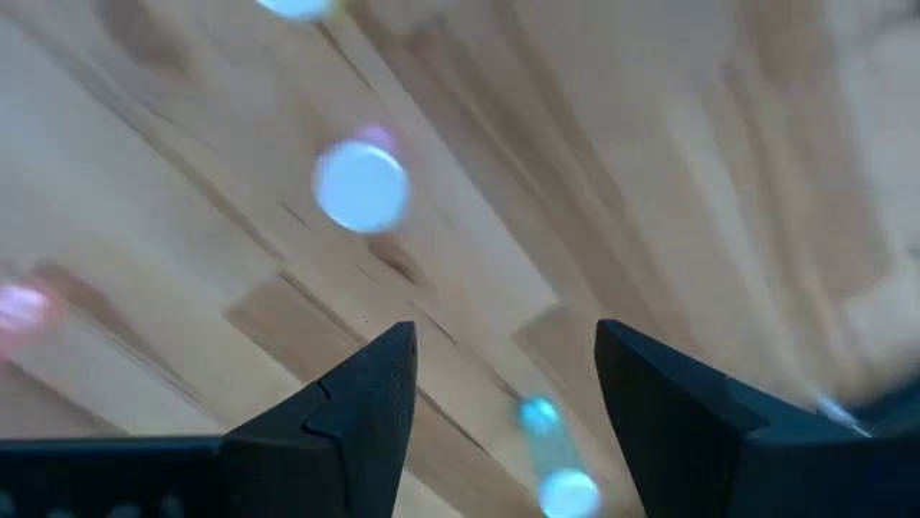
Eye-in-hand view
[request] Suppose the robot spins its wrist half a turn around the camera's viewing axis. Would the white cap located at (x=569, y=494) then appear right or left of the white blob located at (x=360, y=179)?
[reply] Left.
[request] Suppose the white cap located at (x=569, y=494) were placed in the white blob's spot. Would it appear larger in the camera image than it does now?
[reply] Yes.
[request] Nudge the white blob a little rightward in the picture: are the white cap located at (x=569, y=494) and the white blob then closer together or further apart?
[reply] Closer together.
[request] Which side of the photo, top or bottom, should a crop start from so that the white cap located at (x=569, y=494) disappears before the white blob?
[reply] Bottom.
